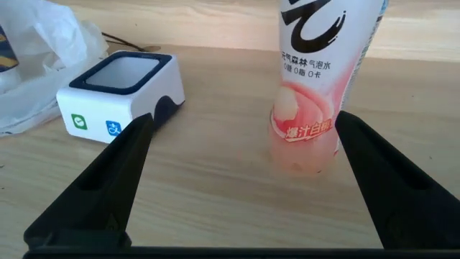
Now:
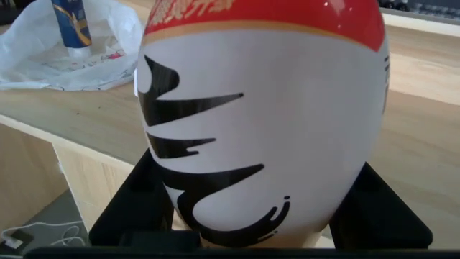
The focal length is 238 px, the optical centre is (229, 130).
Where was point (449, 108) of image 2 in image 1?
out of view
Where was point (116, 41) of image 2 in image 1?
[57, 57]
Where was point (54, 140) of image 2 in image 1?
out of view
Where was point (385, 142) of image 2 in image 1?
out of view
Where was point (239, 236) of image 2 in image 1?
out of view
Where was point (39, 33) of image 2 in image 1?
out of view
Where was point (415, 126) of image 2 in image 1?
out of view
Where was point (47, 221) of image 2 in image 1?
out of view
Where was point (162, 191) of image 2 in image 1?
on the gripper
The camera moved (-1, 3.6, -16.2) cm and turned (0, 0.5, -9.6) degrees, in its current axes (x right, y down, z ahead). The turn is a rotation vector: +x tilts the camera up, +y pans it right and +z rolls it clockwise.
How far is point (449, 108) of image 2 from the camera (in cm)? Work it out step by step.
Match in image 1: out of view, so can't triangulate
Depth: about 54.7 cm
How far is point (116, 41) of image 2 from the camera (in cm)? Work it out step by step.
Match in image 1: (57, 57)
Lens distortion: small
With the camera's turn undone = (57, 57) rotated by (0, -0.5, 9.6) degrees = (69, 29)
Parallax in x = 69 - 116 = -47 px
Pixels from centre = 69 - 229 = -160 px
Depth = (focal length * move right - pixels from centre * move ahead) / parallax = (238 * (-1) - (-160) * (-16.2)) / (-47) = (-238 - 2592) / (-47) = -2830 / (-47) = 60.2 cm
